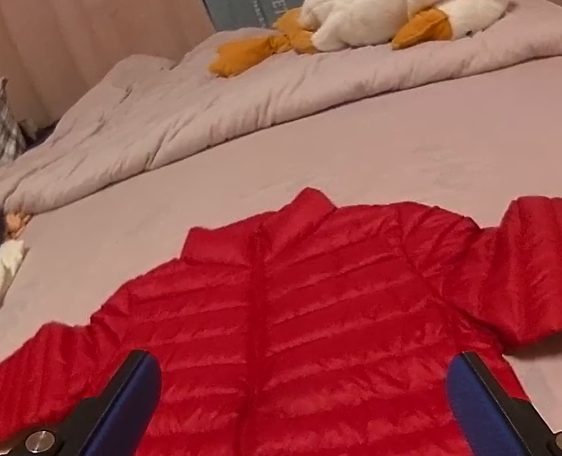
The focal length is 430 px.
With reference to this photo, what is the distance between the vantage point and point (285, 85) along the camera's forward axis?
82.0cm

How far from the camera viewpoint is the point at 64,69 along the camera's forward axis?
1.480 metres

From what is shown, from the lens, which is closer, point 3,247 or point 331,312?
point 331,312

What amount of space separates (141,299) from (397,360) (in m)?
0.306

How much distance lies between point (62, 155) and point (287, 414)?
101.4 centimetres

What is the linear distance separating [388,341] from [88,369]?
310 mm

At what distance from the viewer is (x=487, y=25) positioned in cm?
75.6

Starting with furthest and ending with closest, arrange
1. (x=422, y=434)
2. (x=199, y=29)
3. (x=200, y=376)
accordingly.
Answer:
(x=199, y=29) → (x=200, y=376) → (x=422, y=434)

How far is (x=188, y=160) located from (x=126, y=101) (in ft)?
1.959

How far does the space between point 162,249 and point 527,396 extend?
0.510 m

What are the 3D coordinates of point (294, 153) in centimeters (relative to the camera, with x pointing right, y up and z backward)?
(2.1, 12.4, -70.6)

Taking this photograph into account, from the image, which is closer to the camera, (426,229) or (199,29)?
(426,229)

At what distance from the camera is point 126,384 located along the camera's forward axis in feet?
0.320

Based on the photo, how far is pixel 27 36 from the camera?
1.383 meters

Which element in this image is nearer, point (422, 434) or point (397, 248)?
point (422, 434)

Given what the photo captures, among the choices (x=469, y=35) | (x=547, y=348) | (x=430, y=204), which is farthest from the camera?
(x=469, y=35)

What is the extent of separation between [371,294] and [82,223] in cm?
66.6

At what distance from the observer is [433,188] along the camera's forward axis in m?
0.496

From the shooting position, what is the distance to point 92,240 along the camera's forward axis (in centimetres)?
72.6

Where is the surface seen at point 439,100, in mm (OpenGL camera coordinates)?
(275, 225, -686)

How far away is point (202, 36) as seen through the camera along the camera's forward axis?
1.434 metres

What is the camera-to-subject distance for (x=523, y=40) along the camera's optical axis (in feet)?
2.255

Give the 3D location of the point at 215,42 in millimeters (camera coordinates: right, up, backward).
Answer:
(-230, 636, -1357)
